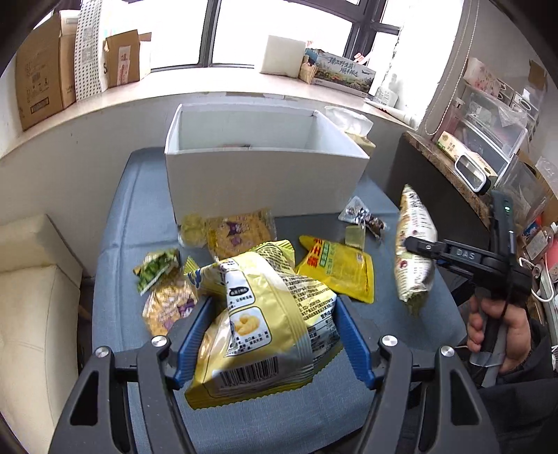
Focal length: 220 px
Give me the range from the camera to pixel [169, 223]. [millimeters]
It's 292 mm away.
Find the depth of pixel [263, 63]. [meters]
I'd say 0.609 m.
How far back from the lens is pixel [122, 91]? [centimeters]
37.3 cm from the camera.
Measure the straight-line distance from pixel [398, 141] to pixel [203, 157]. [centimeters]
About 72.5 cm, straight-line.
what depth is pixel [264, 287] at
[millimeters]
That's 93 mm.
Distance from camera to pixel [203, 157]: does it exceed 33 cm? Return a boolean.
false
